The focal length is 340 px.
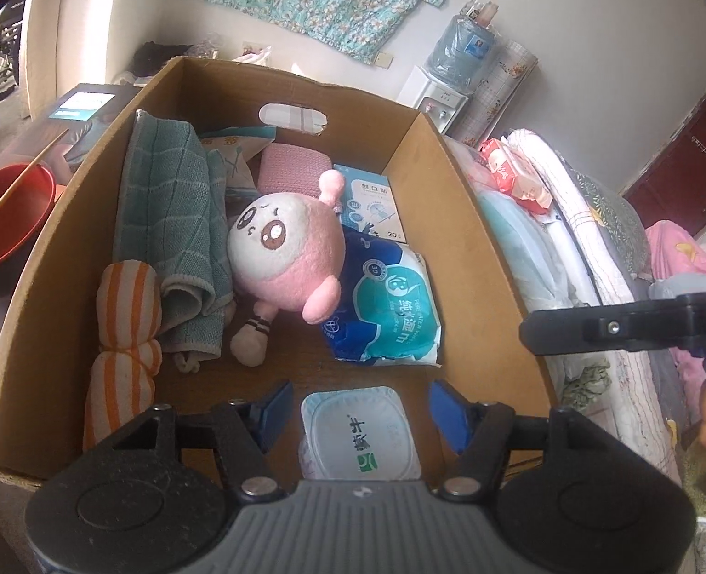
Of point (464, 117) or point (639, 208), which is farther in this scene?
point (639, 208)

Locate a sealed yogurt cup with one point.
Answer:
(361, 439)

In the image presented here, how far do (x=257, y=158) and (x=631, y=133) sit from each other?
2732mm

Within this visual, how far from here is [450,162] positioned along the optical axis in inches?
11.73

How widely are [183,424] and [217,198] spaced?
0.204 m

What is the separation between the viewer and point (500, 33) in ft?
4.310

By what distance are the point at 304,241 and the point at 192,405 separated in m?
0.134

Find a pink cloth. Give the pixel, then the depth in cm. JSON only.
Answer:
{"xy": [289, 169], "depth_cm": 33.0}

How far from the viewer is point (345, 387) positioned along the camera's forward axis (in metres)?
0.241

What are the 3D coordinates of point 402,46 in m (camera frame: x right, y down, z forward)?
(0.247, -1.264, 1.464)

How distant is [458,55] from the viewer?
131.9 centimetres

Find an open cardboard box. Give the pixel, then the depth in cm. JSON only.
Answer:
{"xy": [450, 199], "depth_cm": 28.9}

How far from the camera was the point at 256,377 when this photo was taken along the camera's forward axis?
227mm

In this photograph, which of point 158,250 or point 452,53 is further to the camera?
point 452,53

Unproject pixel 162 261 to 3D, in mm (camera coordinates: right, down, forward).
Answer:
(-124, -18, 199)

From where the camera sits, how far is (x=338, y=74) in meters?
1.586

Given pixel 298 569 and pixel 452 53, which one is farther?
pixel 452 53

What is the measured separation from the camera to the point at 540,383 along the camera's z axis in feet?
0.598

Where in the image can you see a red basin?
[18,213]

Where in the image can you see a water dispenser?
[455,61]

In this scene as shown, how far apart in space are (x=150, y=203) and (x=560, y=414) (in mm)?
261

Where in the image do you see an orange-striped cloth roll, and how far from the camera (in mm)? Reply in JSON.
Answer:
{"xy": [124, 324], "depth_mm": 163}

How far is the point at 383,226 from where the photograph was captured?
0.347m
